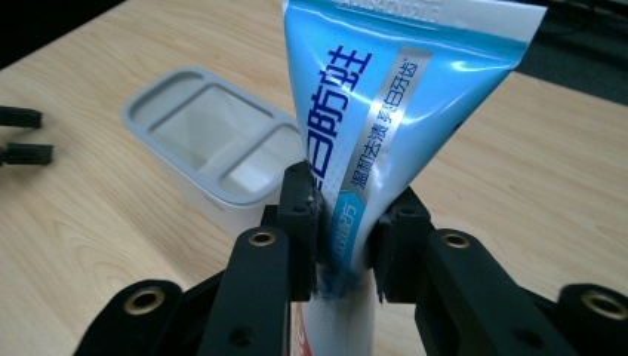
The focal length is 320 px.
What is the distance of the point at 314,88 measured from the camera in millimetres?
81

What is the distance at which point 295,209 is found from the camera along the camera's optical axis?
8.0cm

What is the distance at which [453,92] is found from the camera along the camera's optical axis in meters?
0.070

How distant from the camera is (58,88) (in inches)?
17.65

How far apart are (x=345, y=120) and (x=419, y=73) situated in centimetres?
2.0

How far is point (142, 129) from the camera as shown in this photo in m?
0.231

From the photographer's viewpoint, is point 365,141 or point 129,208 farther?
point 129,208

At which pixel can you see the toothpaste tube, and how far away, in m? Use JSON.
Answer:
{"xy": [385, 117], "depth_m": 0.075}

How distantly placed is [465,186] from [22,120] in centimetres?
51.0

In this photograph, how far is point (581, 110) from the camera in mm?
361

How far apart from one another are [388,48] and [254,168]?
15.1 cm

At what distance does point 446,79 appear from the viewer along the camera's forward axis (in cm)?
7.1

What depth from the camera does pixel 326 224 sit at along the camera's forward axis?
88mm

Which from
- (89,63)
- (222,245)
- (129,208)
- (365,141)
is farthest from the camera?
(89,63)

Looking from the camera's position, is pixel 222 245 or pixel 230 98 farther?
pixel 222 245

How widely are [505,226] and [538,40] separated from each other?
5.224ft

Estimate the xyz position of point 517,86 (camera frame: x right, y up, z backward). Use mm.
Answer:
(248, 110, -388)

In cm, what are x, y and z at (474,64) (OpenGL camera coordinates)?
(3.5, 2.4, -6.9)
